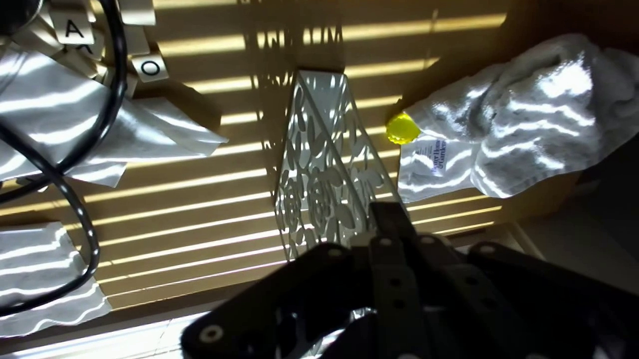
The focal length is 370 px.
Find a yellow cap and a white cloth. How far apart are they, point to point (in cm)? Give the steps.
Yellow cap: at (402, 128), depth ≈ 33.6 cm
White cloth: at (538, 119), depth ≈ 32.7 cm
Gap in the image plane ≈ 12.0 cm
Depth gap = 33.6 − 32.7 = 0.9 cm
Total distance = √(gap in the image plane² + depth gap²) = √(12.0² + 0.9²) = 12.0 cm
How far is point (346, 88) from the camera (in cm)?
28.9
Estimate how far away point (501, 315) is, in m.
0.084
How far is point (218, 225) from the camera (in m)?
0.380
